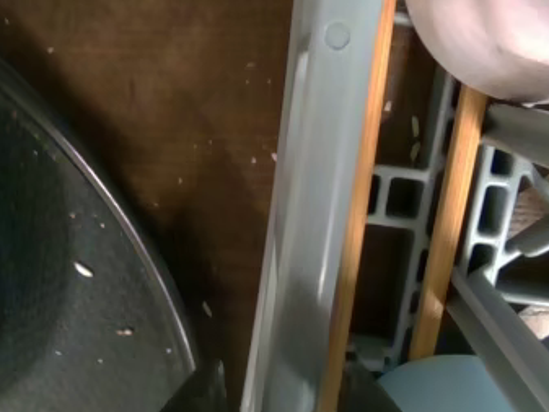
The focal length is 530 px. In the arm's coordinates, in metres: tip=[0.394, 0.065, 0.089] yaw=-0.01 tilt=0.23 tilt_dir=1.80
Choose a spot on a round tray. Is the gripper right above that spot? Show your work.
Round tray: pixel (87, 365)
Spot straight below the gripper: (271, 388)
Error right in the picture ≈ -0.076 m
Error up in the picture ≈ -0.053 m (measured in the arm's xy plane; from this camera angle, the point appears above the landing spot)
Picture right, in the arm's axes = (cos(yaw), sin(yaw)) = (cos(-0.01), sin(-0.01)) = (1.000, -0.010)
Picture up, in the arm's axes = (-sin(yaw), cos(yaw)) = (0.010, 1.000)
Move = error right · picture right + error up · picture up = -0.076 · (1.000, -0.010) + (-0.053) · (0.010, 1.000) = (-0.077, -0.052) m
New position = tip + move = (0.394, 0.065) + (-0.077, -0.052) = (0.317, 0.013) m
Distance to move = √((-0.077)² + (-0.052)²) = 0.093 m
Lined up (within 0.02 m)? 0.093 ≥ 0.02, so no
